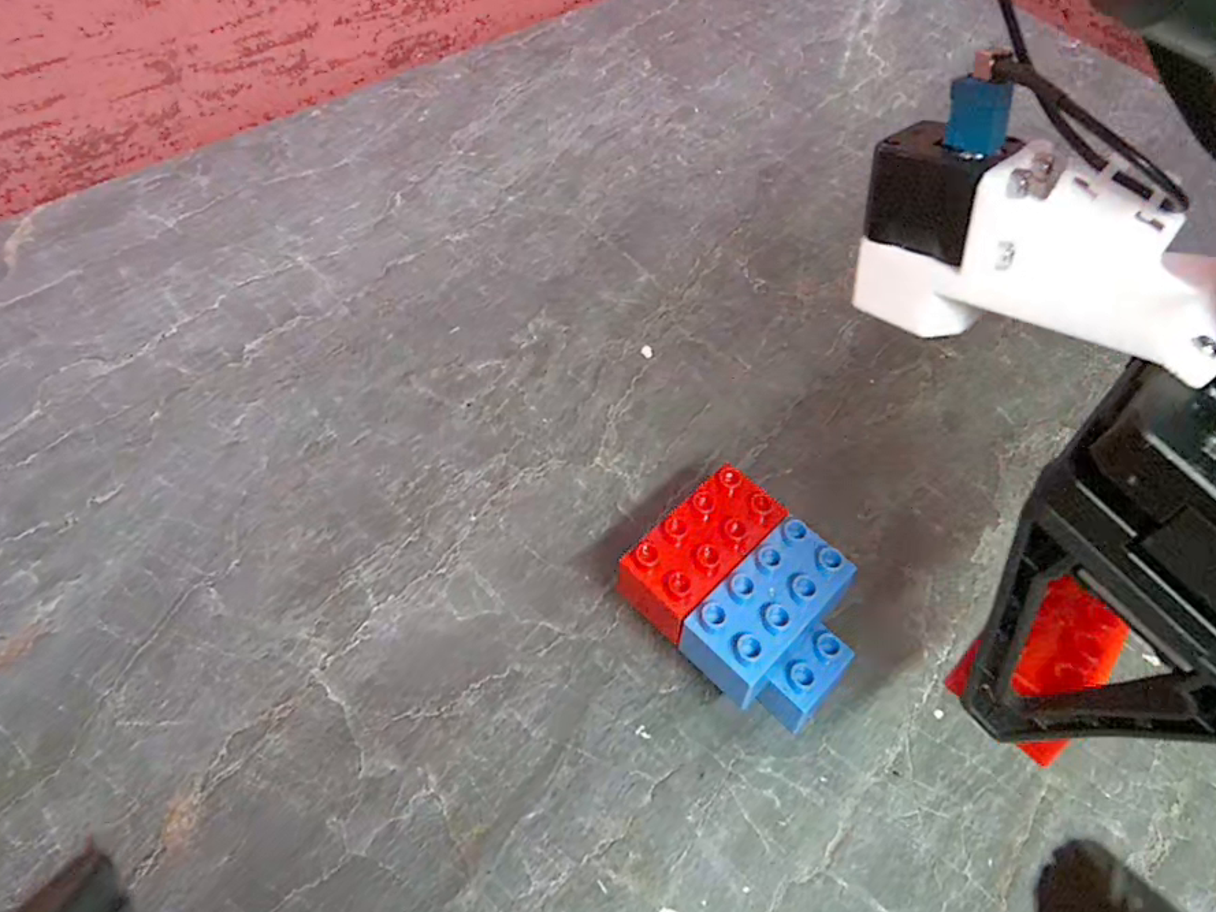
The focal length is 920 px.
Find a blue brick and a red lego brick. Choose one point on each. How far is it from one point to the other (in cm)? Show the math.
Blue brick: pixel (754, 620), depth ≈ 32.9 cm
Red lego brick: pixel (681, 562), depth ≈ 34.4 cm
Gap across the image ≈ 2.9 cm
Depth gap = 34.4 - 32.9 = 1.5 cm
Straight-line distance = √(gap across the image² + depth gap²) = √(2.9² + 1.5²) = 3.3 cm
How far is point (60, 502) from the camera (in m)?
0.393
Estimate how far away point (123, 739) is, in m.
0.332
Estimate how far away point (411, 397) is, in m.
0.438
